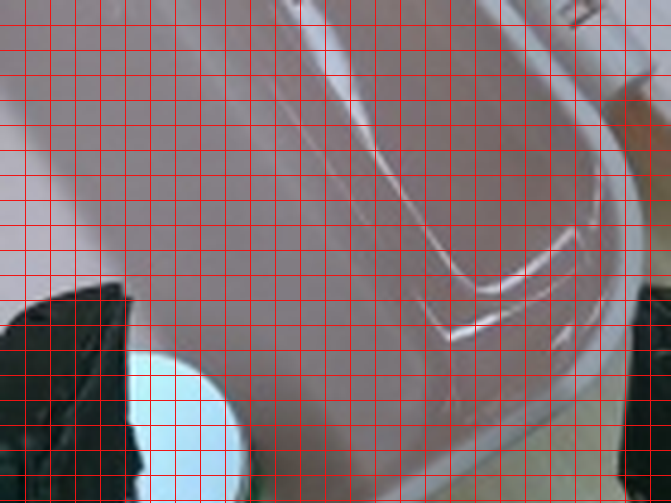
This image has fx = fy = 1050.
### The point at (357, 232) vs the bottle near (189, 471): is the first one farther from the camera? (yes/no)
yes

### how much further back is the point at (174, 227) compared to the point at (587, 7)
Close to 12.4 centimetres.

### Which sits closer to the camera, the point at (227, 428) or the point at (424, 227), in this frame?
The nearer one is the point at (227, 428).

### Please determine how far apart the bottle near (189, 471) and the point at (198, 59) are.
Somewhere around 12.2 centimetres.

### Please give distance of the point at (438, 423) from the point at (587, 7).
Roughly 13.2 centimetres in a straight line.

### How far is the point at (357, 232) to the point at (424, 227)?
approx 1.6 centimetres

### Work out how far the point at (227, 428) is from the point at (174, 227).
Roughly 8.1 centimetres in a straight line.

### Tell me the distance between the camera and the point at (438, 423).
I'd say 24.2 centimetres.

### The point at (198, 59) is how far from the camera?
About 26.7 centimetres from the camera.

